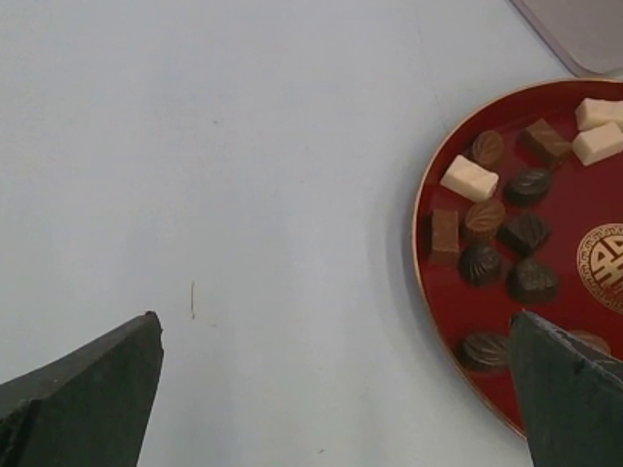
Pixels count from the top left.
The depth of the spot at pixel <530, 195> is 0.409 m.
The z-distance from the camera to the spot at pixel <473, 202> is 0.418 m.
Checking the spot at pixel <210, 372> against the spot at pixel <597, 404>, the one with less depth is the spot at pixel <597, 404>.
